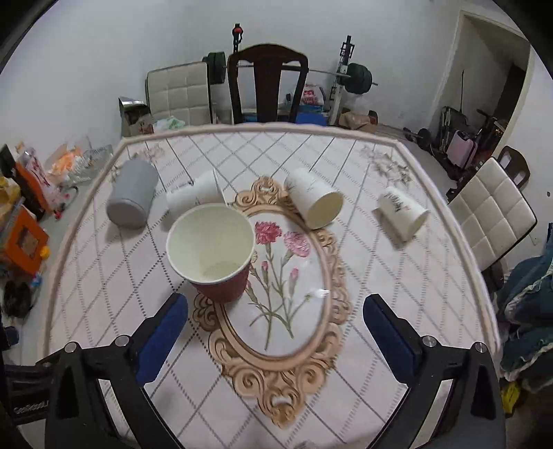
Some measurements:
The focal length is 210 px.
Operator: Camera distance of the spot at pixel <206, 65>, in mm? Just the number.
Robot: 872
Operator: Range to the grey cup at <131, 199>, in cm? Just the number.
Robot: 27
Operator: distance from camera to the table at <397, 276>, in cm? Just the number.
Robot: 30
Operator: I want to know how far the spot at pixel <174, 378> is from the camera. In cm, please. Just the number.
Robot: 20
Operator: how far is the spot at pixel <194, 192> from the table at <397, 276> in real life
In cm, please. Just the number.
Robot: 35
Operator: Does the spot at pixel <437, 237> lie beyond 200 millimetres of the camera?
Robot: yes
